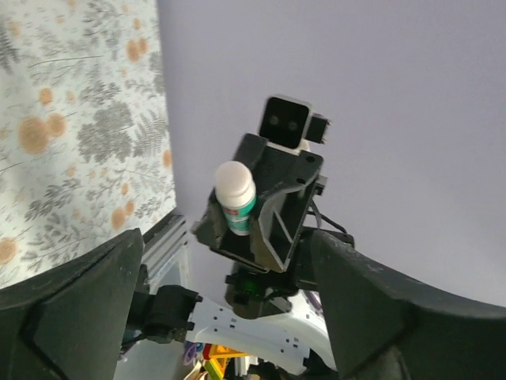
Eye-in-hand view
Would the glue stick @ (236, 186) remain out ahead of the end effector after it moves 0.01 m forward?

yes

side-to-side offset of the glue stick @ (236, 186) from fingertips
Tell me briefly.

Around 0.005 m right.

